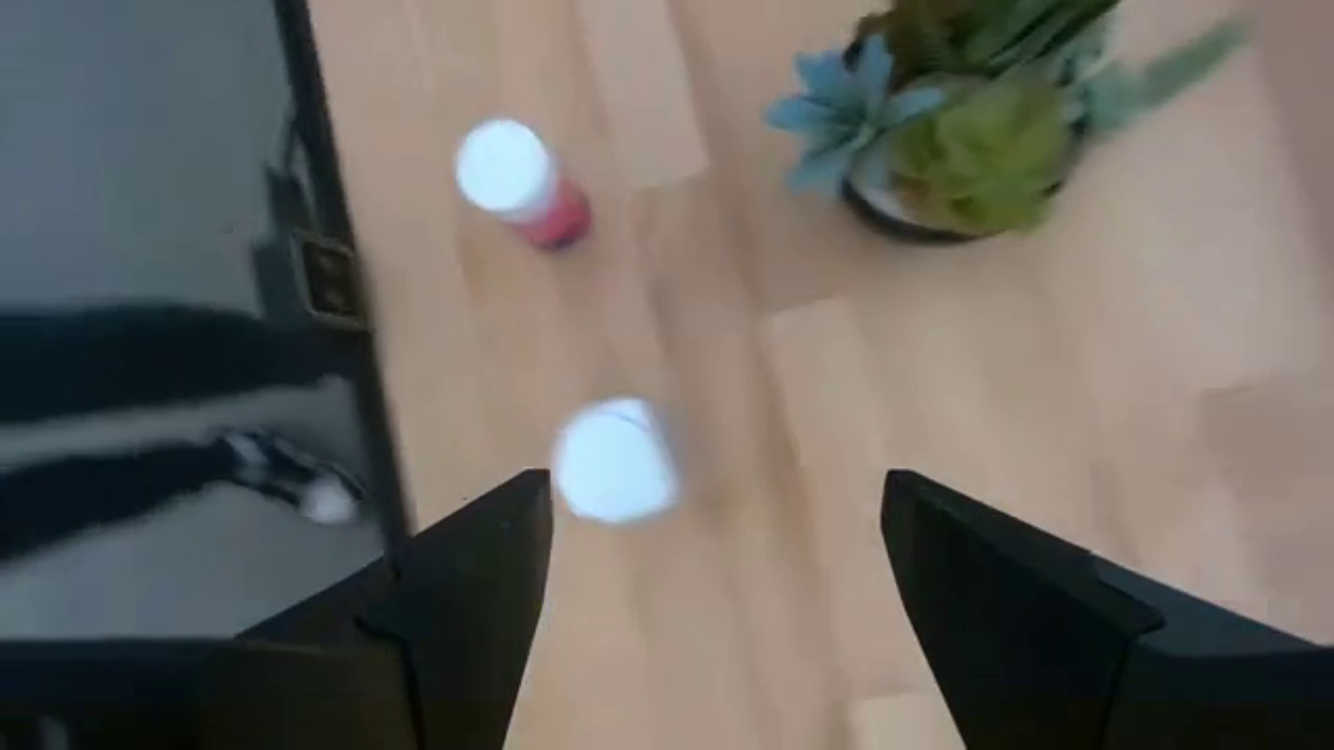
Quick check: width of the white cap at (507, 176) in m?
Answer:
Maybe 0.04 meters.
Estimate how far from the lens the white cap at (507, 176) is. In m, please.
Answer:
0.28 meters or so.
